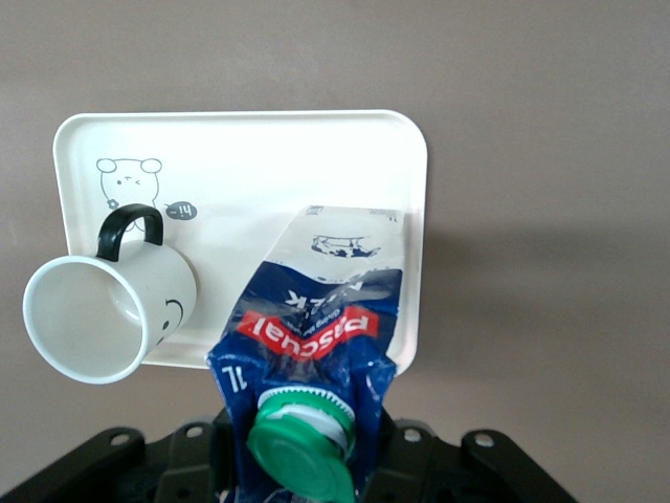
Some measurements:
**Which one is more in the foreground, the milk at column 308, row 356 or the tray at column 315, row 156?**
milk

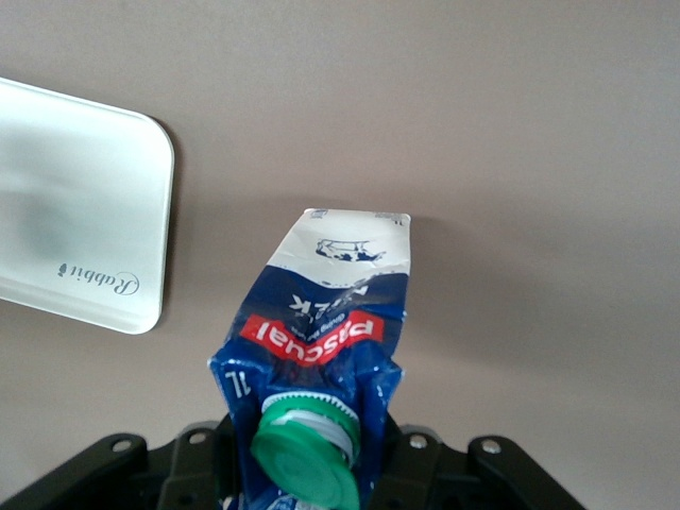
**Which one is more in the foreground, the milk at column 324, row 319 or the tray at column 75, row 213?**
milk

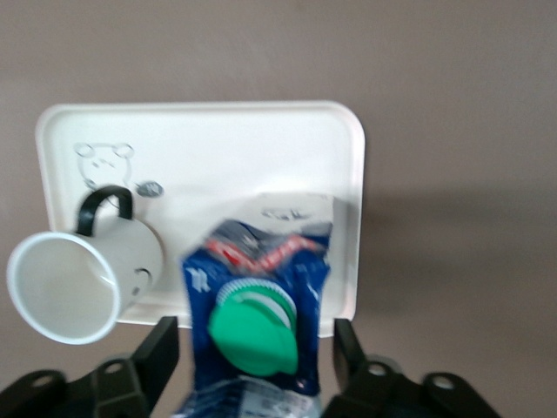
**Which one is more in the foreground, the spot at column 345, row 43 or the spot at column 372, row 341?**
spot at column 345, row 43

